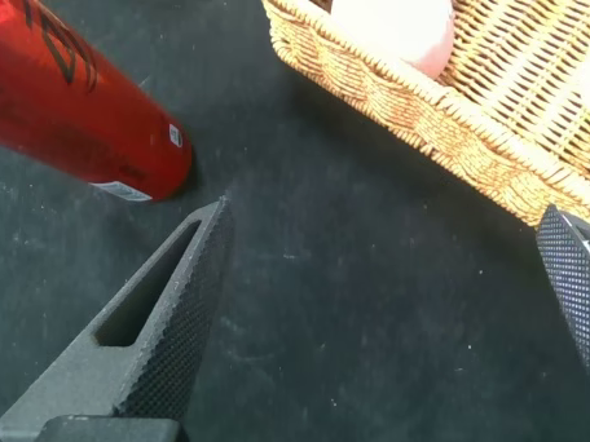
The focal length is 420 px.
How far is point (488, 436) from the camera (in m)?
0.209
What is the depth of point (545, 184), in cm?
17.7
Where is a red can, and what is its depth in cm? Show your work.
Location: (66, 110)
Edges: (36, 158), (86, 43)
Size in the image = √((86 − 36)² + (158 − 43)²) = 125 px
Real size ≈ 5.0 cm
Depth = focal length × real size / size in the image = 420 × 5.0 / 125 = 16.8 cm
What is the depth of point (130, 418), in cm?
6.4
